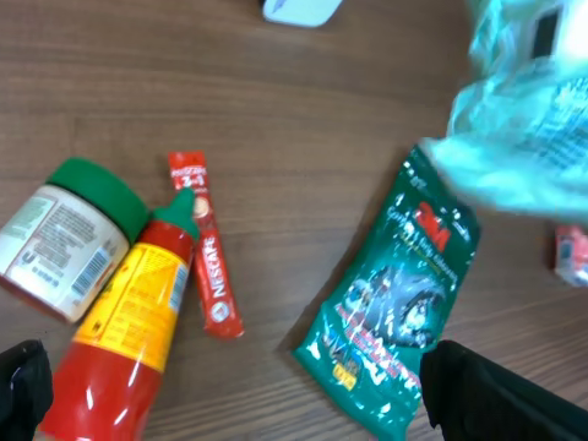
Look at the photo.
Would the hand remain short of the green lid at 79,175 following a 0.4 metres forward move along its axis?

no

left/right distance from the fingertips to the green lid at 79,175

0.095 metres to the left

Give the straight-line distance between the pale teal tissue pack at 533,153 and the tool tip.

0.089 metres

